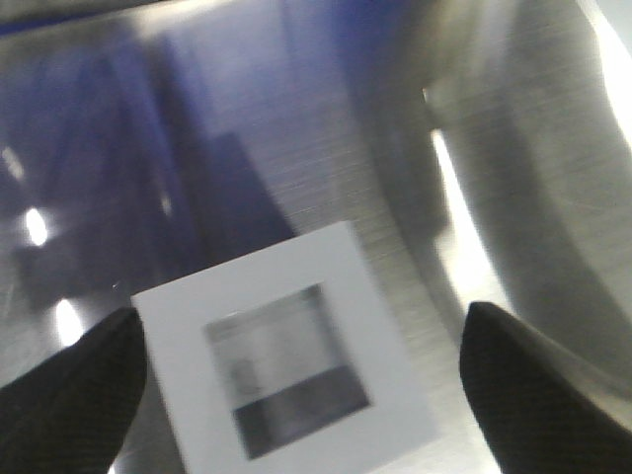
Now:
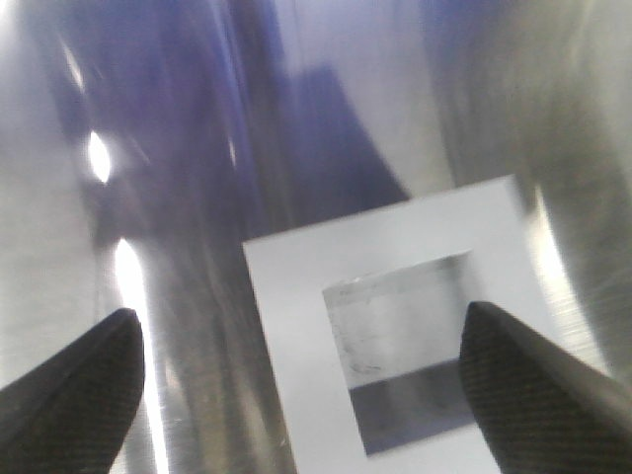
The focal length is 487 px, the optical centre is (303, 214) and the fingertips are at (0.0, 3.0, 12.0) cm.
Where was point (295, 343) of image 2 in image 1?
[183, 376]
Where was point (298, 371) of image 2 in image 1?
[187, 399]
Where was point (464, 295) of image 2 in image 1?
[326, 319]
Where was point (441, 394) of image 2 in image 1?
[312, 403]
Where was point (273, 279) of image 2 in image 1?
[162, 322]
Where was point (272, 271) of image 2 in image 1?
[161, 315]
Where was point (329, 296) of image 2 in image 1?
[212, 331]
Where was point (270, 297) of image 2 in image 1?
[160, 338]
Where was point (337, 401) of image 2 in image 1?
[221, 421]
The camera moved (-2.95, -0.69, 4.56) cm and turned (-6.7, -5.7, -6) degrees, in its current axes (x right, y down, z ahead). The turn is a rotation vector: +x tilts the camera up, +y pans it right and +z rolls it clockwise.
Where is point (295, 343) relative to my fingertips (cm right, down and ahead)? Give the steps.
Match in image 1: (183, 376)
Lens distortion: small
Corrected for the turn = (183, 376) rotated by (6.7, 5.7, 6) degrees = (224, 302)
Parallax in x = 224 − 295 = -71 px
Pixels from centre = 224 − 303 = -79 px
Depth = (focal length × move right − pixels from centre × move ahead) / parallax = (487 × (-2.95) − (-79) × 4.56) / (-71) = (-1436.65 − (-360.24)) / (-71) = -1076.41 / (-71) = 15.2 cm
Right of the camera = (x − centre x) × depth / focal length = (295 − 303) × 15.2 / 487 = -0.2 cm
Down from the camera = (y − centre y) × depth / focal length = (343 − 214) × 15.2 / 487 = 4.0 cm
From the fingertips = (right, down, depth) − fingertips = (-0.2, 4.0, 15.2) − (0.0, 3.0, 12.0) = (-0.2, 1.0, 3.2) cm
If I closed now, would that point be between the fingertips? no
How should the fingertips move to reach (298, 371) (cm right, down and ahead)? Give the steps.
Match in image 1: (187, 399)
Lens distortion: small
Corrected for the turn = (187, 399) rotated by (6.7, 5.7, 6) degrees = (226, 324)
Parallax in x = 226 − 298 = -72 px
Pixels from centre = 226 − 303 = -77 px
Depth = (focal length × move right − pixels from centre × move ahead) / parallax = (487 × (-2.95) − (-77) × 4.56) / (-72) = (-1436.65 − (-351.12)) / (-72) = -1085.53 / (-72) = 15.1 cm
Right of the camera = (x − centre x) × depth / focal length = (298 − 303) × 15.1 / 487 = -0.2 cm
Down from the camera = (y − centre y) × depth / focal length = (371 − 214) × 15.1 / 487 = 4.9 cm
From the fingertips = (right, down, depth) − fingertips = (-0.2, 4.9, 15.1) − (0.0, 3.0, 12.0) = (-0.2, 1.9, 3.1) cm
If I closed now, would that point be between the fingertips? no
